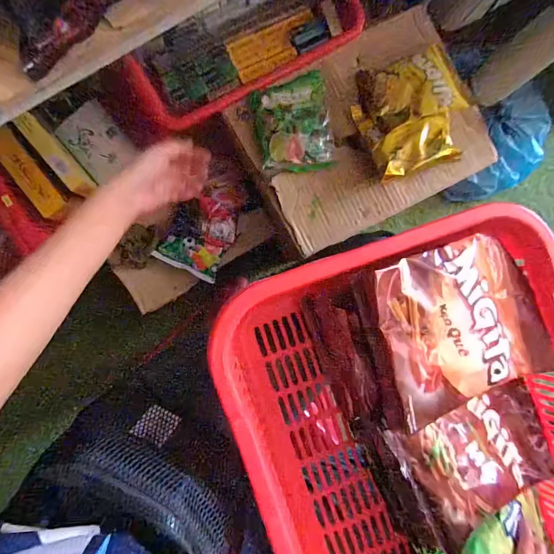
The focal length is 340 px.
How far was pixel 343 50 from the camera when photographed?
58.9cm

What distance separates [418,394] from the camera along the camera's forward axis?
268 mm

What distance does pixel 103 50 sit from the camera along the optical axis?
0.321 metres

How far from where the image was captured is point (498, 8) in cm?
63.1

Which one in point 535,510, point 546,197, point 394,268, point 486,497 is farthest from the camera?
point 546,197

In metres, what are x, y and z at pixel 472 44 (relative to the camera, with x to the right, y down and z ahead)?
(0.392, -0.466, 0.688)

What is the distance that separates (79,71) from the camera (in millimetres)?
324

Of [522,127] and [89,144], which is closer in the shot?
[89,144]

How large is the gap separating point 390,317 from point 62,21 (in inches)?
14.33

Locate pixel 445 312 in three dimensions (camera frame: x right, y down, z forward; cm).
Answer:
(13.5, 2.8, 27.4)

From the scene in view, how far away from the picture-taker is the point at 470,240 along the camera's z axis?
28.9 cm

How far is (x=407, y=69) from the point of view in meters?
0.550

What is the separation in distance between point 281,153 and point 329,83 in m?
0.158

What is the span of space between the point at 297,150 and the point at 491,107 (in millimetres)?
510

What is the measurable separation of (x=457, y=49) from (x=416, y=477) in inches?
31.84

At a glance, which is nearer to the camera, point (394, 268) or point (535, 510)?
point (394, 268)

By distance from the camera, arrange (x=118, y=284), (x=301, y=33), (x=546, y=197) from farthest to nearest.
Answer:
(x=546, y=197)
(x=118, y=284)
(x=301, y=33)

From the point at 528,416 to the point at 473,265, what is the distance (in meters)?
0.179

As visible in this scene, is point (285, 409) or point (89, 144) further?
point (89, 144)

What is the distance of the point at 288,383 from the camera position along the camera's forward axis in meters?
0.351

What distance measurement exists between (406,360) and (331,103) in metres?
0.492

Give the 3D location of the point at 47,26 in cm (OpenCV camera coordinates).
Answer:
(-19.1, -20.9, 28.5)

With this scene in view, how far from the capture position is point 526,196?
0.910 meters
